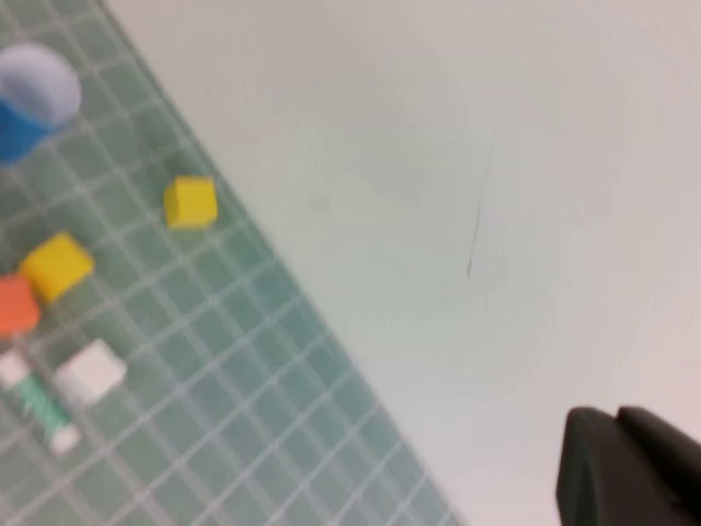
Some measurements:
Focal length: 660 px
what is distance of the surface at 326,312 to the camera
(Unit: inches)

27.3 in

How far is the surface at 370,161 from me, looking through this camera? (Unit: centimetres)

56.7 cm

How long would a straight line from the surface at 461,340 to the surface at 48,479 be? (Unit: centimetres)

35.7 cm

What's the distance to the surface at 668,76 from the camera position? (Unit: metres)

0.403 m

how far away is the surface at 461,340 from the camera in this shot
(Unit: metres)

0.609 m

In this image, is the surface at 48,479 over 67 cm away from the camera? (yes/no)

no

